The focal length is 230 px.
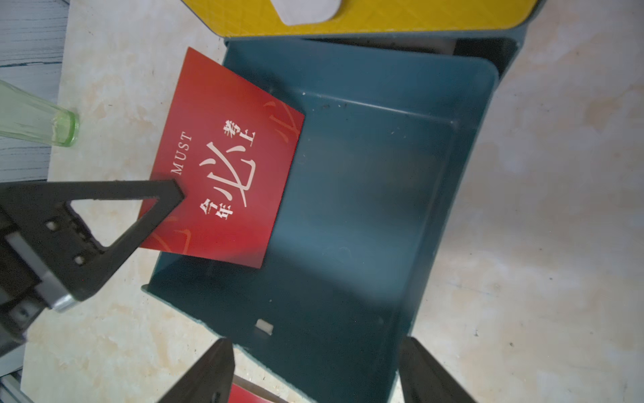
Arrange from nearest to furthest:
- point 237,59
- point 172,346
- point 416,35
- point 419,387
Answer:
1. point 419,387
2. point 416,35
3. point 237,59
4. point 172,346

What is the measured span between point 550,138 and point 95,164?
1.801 ft

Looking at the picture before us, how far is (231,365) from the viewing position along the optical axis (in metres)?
0.092

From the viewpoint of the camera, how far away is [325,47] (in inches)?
6.10

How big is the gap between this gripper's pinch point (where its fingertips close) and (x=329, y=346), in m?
0.117

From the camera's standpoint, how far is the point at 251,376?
0.743 ft

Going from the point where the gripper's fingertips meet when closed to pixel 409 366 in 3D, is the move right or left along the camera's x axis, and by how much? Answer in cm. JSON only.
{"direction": "right", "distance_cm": 3.3}

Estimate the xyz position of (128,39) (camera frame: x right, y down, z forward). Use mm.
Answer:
(-291, -244, 346)

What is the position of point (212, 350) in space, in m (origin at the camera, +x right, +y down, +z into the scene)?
(-0.039, 0.048, 0.082)

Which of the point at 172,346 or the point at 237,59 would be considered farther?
the point at 172,346

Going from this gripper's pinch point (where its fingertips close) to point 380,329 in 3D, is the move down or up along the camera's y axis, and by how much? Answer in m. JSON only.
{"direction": "down", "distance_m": 0.039}

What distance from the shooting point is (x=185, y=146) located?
16.5 cm

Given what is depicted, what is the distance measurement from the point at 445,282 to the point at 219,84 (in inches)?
8.59

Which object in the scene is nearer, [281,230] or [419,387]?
[419,387]

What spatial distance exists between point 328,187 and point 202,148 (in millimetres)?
106

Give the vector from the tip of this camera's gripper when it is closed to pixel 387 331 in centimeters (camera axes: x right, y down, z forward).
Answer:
(5.5, 3.9, 8.4)

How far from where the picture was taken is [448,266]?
168 mm

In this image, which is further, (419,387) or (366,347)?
(366,347)

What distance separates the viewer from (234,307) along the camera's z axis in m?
0.211

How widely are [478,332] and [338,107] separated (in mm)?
199

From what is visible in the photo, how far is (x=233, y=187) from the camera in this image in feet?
0.627

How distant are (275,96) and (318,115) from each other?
0.052m

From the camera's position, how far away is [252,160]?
19.6cm

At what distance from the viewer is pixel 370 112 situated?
7.71 inches

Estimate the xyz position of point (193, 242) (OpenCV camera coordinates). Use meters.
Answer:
(-0.100, 0.025, 0.180)

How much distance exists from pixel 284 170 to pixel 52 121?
1.427 ft

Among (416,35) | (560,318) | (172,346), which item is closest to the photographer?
(416,35)
